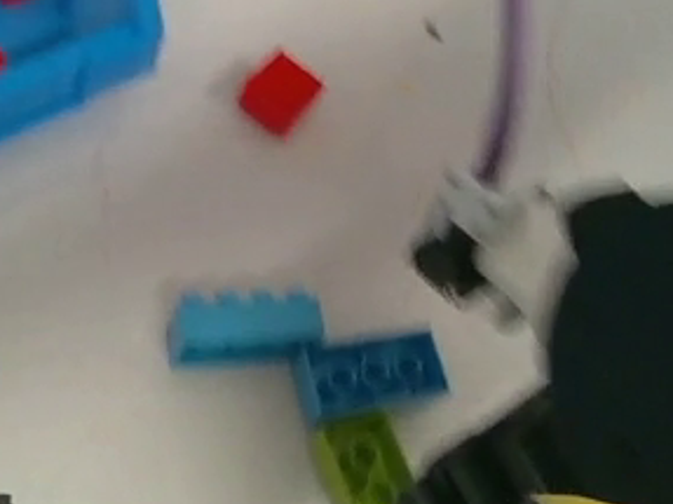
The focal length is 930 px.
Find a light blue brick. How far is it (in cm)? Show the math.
Location: (247, 327)
Edges: (167, 328), (324, 328)
Apparent size = 324 - 167 = 157 px
Real size ~ 6.7 cm
Depth = focal length * real size / apparent size = 930 * 6.7 / 157 = 39.7 cm
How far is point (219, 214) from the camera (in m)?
0.45
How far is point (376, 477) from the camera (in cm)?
38.3
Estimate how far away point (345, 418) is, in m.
0.39
